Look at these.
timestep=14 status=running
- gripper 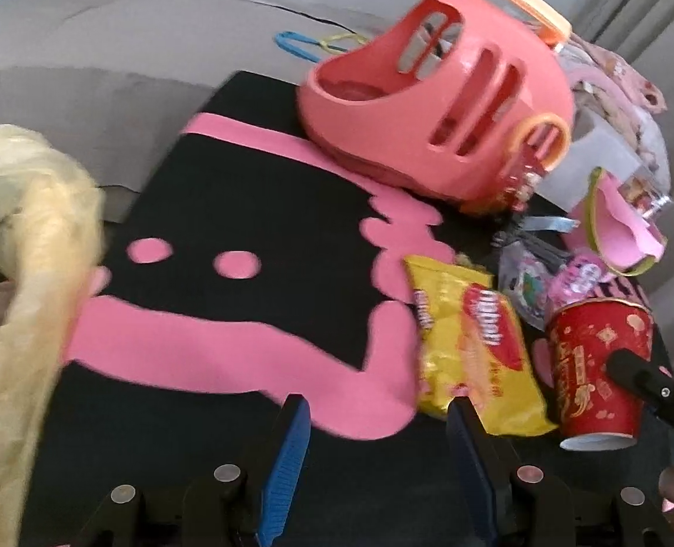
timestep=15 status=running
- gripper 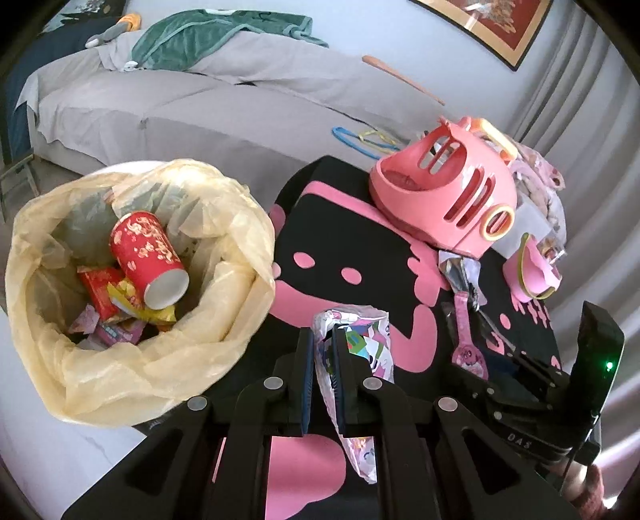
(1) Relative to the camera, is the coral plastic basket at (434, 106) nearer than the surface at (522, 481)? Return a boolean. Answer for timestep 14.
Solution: false
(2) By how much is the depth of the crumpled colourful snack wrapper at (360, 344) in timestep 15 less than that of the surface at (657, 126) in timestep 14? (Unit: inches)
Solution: 16.2in
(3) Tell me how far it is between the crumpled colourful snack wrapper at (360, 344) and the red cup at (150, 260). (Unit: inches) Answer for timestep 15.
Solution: 7.2in
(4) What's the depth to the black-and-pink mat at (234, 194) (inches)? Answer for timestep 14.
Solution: 8.0in
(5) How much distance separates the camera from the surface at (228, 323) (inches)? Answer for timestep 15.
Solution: 5.4in
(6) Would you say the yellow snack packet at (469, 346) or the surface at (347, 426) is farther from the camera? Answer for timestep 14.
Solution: the yellow snack packet at (469, 346)
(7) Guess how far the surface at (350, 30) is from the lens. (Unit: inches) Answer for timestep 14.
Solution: 33.2in
